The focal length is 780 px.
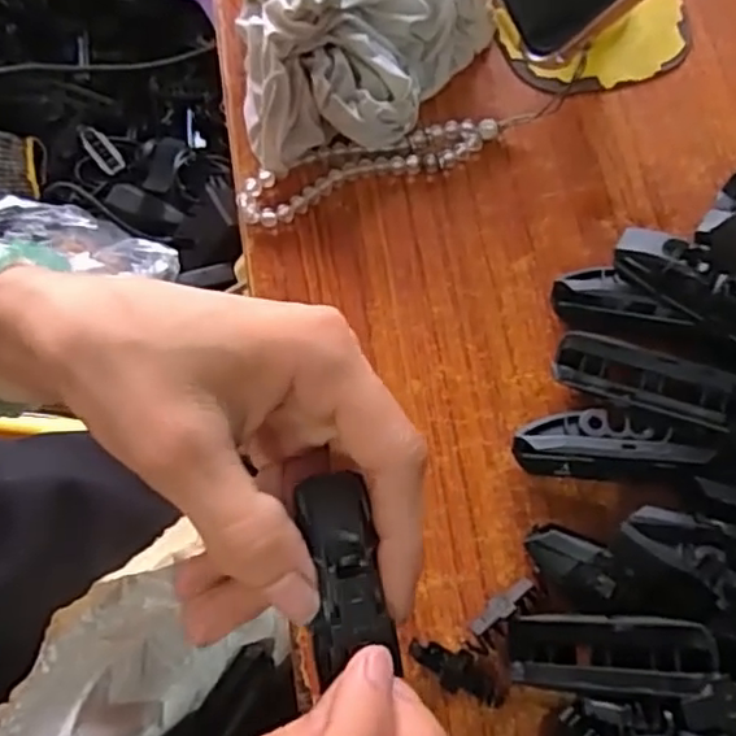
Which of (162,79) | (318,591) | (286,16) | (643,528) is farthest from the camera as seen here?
(162,79)

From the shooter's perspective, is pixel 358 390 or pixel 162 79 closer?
pixel 358 390

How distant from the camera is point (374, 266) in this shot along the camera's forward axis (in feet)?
1.068

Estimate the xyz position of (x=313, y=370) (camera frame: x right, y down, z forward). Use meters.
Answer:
(-0.013, 0.000, 0.201)

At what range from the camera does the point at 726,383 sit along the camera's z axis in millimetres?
274

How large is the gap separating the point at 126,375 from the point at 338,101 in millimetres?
166

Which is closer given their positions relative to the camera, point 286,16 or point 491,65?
point 286,16

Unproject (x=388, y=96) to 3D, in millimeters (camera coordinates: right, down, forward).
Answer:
(9, -113, 319)

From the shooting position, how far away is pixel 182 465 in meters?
0.192

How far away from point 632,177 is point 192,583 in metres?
0.241

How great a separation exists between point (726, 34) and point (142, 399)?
0.319 m

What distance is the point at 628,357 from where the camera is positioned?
0.287 m

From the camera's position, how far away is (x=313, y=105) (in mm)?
318

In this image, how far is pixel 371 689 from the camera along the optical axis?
181 mm

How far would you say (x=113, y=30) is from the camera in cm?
81.0

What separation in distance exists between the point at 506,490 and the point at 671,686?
0.090m

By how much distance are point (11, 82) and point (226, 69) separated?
49.1cm

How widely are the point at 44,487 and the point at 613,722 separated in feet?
0.901

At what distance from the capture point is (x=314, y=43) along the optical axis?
313 mm

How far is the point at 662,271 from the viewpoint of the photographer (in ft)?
0.905

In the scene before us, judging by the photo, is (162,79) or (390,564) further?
(162,79)

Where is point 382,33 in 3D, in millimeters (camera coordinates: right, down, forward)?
(6, -141, 323)

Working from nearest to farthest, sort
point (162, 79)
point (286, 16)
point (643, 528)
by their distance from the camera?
point (643, 528) < point (286, 16) < point (162, 79)
